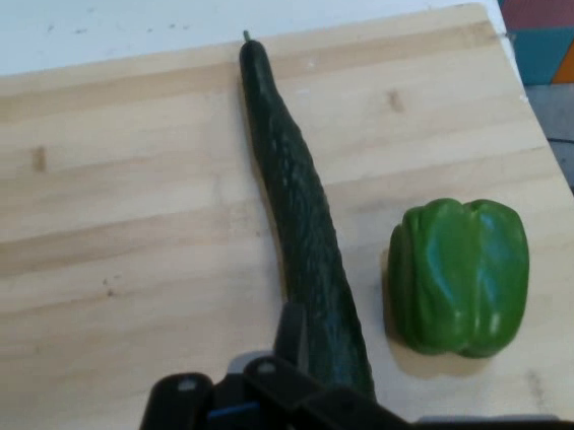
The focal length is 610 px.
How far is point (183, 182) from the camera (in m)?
0.411
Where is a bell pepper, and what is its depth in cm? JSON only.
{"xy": [459, 276], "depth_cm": 32.2}
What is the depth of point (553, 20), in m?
1.197
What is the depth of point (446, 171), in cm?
41.7
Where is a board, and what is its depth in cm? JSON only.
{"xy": [132, 223], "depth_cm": 39.6}
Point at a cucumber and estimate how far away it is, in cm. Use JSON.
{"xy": [300, 213], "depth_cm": 36.4}
